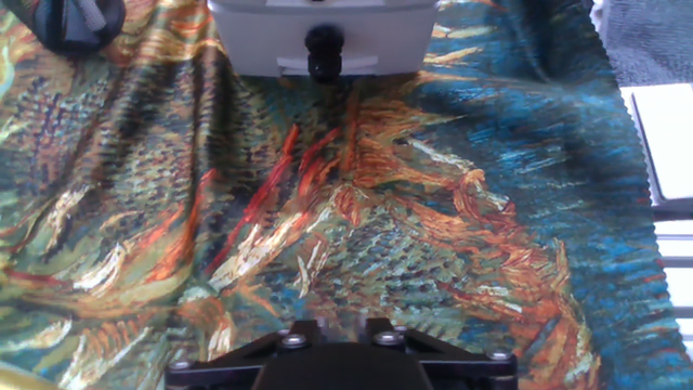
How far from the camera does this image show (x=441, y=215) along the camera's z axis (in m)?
0.30

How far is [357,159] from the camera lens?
0.31m

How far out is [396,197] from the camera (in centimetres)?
30.3

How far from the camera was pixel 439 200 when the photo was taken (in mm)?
302

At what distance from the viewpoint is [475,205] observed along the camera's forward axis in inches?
11.75

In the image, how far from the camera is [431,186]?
0.30 meters

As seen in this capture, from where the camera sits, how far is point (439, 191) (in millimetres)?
303

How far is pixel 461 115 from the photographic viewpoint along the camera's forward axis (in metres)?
0.32
